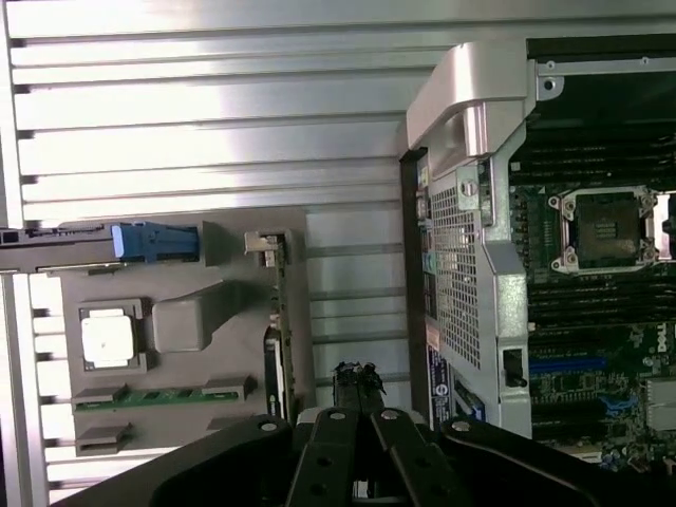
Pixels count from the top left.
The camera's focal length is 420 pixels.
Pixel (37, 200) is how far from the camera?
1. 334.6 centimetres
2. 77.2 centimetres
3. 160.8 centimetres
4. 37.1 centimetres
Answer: 4
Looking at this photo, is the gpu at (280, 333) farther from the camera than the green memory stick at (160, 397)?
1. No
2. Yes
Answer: 1
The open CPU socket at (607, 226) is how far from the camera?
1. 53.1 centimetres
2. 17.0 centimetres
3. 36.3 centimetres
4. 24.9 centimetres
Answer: 3
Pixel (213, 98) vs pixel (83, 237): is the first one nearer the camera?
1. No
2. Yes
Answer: 1
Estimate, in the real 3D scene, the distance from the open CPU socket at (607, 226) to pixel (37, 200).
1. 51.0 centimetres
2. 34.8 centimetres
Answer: 1
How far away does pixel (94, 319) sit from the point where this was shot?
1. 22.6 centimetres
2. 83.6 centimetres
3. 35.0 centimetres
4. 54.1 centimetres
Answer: 3
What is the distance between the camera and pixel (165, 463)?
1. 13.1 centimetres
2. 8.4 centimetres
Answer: 2
